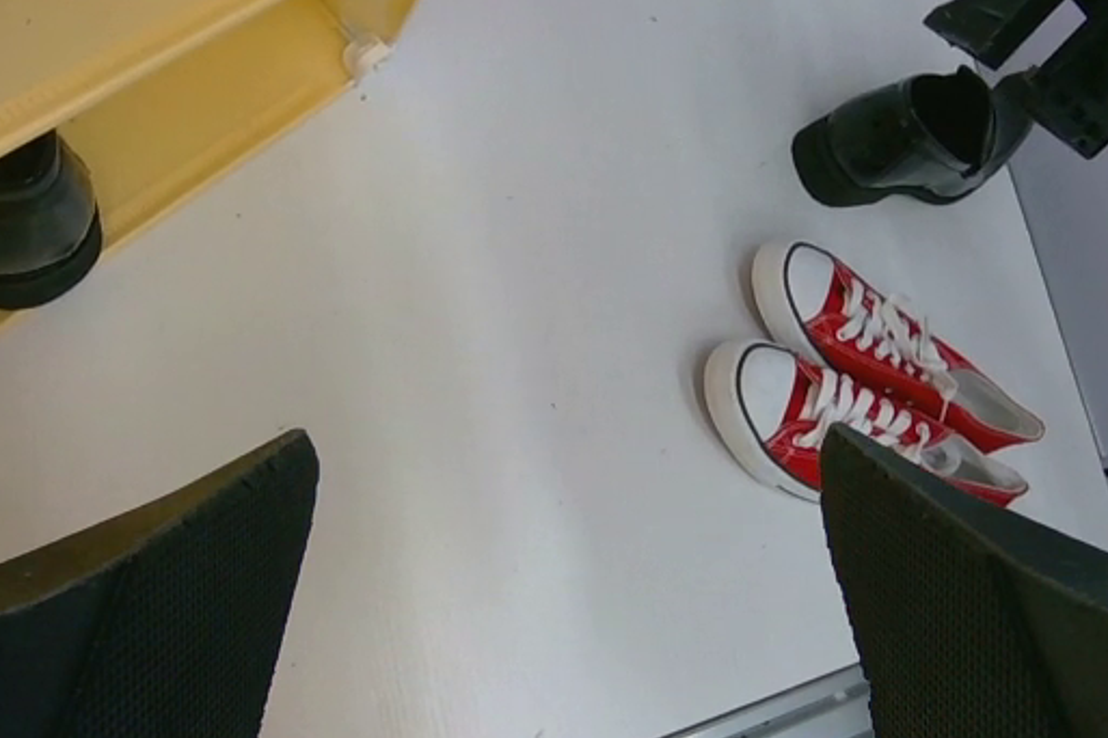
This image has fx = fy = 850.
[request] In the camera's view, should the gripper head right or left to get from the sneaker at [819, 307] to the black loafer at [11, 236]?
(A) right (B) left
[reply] (B)
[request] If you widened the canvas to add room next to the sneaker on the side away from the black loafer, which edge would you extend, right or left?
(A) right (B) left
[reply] (A)
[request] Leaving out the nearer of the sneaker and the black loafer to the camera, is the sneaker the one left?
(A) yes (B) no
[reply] (A)
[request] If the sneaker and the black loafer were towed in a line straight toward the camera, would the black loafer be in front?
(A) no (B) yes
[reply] (B)
